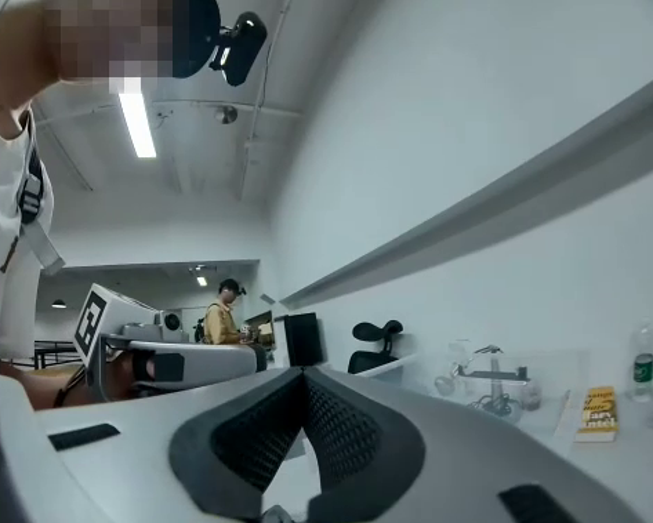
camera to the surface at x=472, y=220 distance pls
748mm.
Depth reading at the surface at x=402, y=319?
1091mm.
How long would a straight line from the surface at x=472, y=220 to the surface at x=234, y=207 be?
3064mm.
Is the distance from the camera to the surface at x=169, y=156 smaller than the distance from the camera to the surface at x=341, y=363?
No.
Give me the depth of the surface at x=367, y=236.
1110mm.
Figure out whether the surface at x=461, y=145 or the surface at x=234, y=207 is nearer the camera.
The surface at x=461, y=145.
